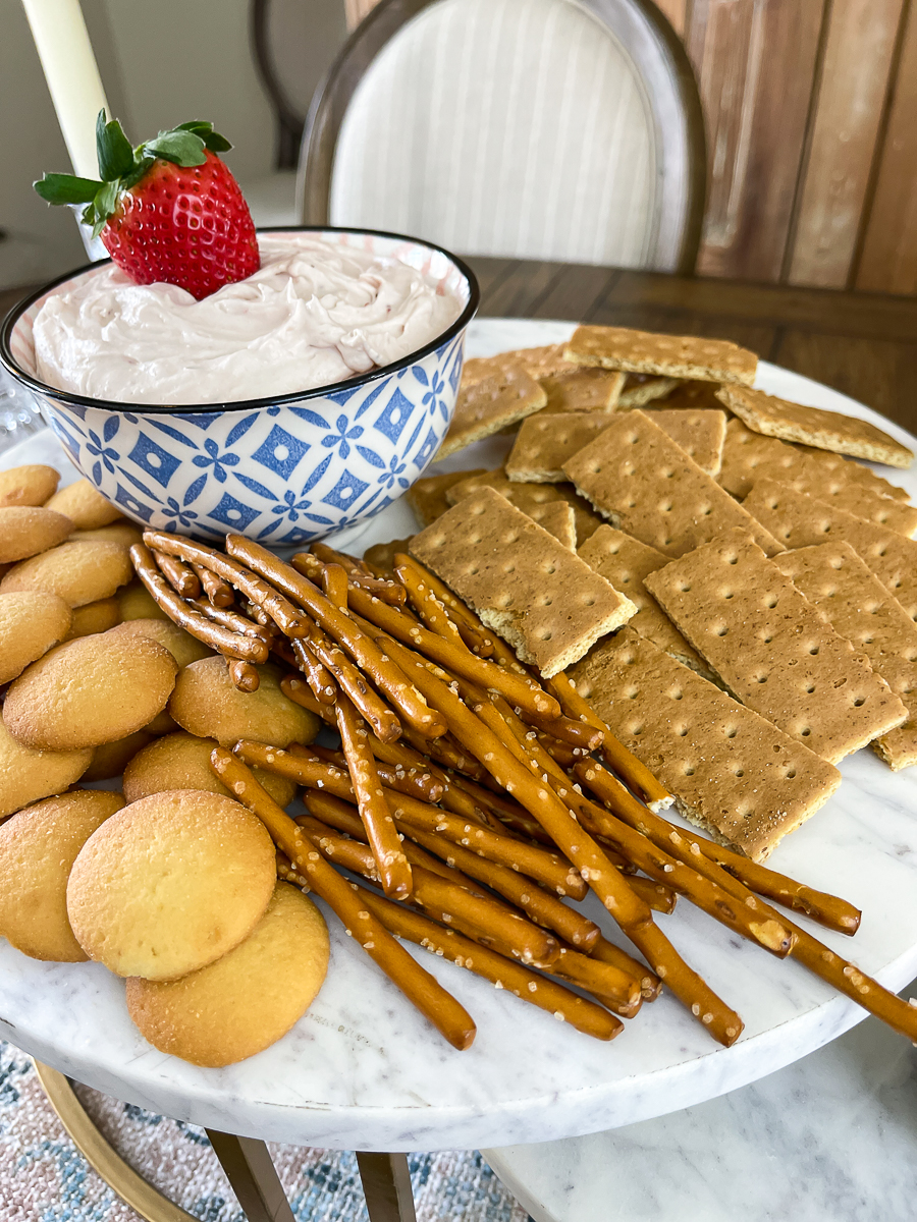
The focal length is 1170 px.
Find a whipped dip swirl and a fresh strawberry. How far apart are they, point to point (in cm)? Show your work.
Whipped dip swirl: at (239, 329), depth ≈ 28.1 cm
Fresh strawberry: at (164, 207), depth ≈ 28.2 cm
Gap in the image plane ≈ 3.5 cm
Depth gap = 28.2 − 28.1 = 0.1 cm
Distance = √(gap in the image plane² + depth gap²) = √(3.5² + 0.1²) = 3.5 cm
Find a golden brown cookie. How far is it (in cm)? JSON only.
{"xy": [170, 885], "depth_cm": 21.4}
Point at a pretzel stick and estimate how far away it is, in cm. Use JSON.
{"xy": [577, 849], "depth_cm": 22.1}
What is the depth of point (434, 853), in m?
0.231
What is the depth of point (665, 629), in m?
0.275
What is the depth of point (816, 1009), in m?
0.207
